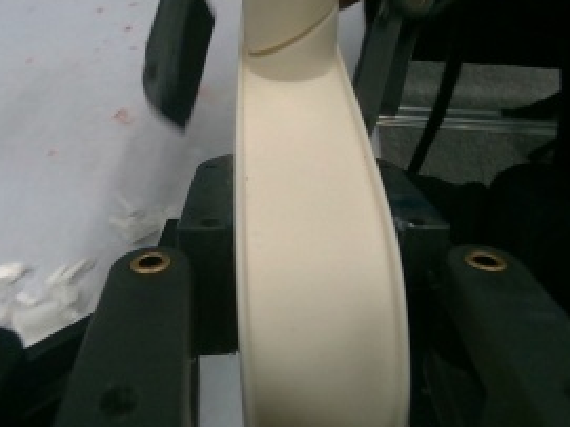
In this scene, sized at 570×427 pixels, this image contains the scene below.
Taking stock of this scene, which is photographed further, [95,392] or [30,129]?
[30,129]

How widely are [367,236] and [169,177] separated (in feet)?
0.611

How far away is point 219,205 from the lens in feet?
0.295

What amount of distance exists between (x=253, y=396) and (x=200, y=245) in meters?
0.028

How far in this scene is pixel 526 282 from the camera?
2.82 inches

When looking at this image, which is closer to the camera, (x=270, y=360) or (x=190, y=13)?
(x=270, y=360)

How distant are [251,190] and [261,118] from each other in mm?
19

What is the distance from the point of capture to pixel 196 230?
0.081m

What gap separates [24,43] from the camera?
0.326 metres

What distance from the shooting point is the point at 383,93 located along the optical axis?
0.135 m

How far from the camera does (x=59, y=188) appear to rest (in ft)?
0.781

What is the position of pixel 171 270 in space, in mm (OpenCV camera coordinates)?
(-18, 9, 73)

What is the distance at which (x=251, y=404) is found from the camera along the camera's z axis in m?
0.067

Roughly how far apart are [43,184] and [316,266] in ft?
0.707

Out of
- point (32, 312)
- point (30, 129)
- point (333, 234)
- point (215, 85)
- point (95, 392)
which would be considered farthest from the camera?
point (215, 85)

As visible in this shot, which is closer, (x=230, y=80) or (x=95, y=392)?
(x=95, y=392)

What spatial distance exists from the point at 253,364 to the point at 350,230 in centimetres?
2.6

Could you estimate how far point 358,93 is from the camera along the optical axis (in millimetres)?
132

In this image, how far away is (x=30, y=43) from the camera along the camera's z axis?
12.83 inches

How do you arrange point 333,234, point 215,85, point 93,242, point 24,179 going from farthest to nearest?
1. point 215,85
2. point 24,179
3. point 93,242
4. point 333,234

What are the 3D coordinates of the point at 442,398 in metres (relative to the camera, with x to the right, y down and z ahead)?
(0.026, 0.030, 0.075)

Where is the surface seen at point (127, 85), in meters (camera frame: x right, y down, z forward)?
(-0.103, -0.083, 0.295)

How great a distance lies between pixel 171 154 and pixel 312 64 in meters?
0.171
